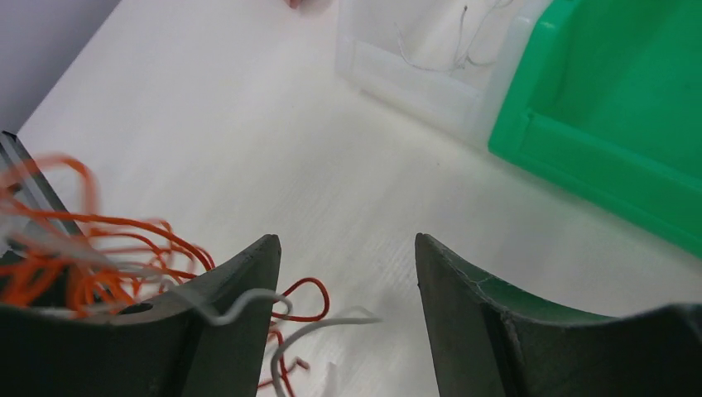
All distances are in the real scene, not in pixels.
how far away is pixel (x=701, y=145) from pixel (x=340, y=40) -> That's roughly 20.8 centimetres.
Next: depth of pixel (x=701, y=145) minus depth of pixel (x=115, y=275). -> Roughly -12.9 centimetres.
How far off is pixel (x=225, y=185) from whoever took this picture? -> I'd estimate 29.7 centimetres.
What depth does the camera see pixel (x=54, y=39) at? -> Looks like 48.3 centimetres.
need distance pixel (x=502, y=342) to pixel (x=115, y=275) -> Somewhere around 33.9 centimetres.
